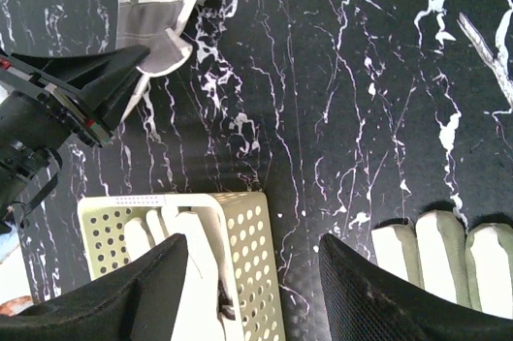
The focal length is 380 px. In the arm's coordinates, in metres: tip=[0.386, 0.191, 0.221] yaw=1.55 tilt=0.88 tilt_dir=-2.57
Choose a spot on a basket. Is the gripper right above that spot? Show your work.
Basket: at (240, 234)
Going straight down, the gripper lands at: (393, 179)
Error right in the image ≈ -0.113 m
Error up in the image ≈ -0.051 m
Image right, in the arm's axes = (cos(yaw), sin(yaw)) = (cos(1.55), sin(1.55)) = (0.021, 1.000)
Image up, in the arm's axes = (-sin(yaw), cos(yaw)) = (-1.000, 0.021)
Move = error right × image right + error up × image up = -0.113 × (0.021, 1.000) + (-0.051) × (-1.000, 0.021) = (0.049, -0.114) m
Target = tip + move = (0.386, 0.191) + (0.049, -0.114) = (0.435, 0.077) m
Length of the move = √(0.049² + (-0.114)²) = 0.124 m
Lined up (within 0.02 m)? 0.124 ≥ 0.02, so no
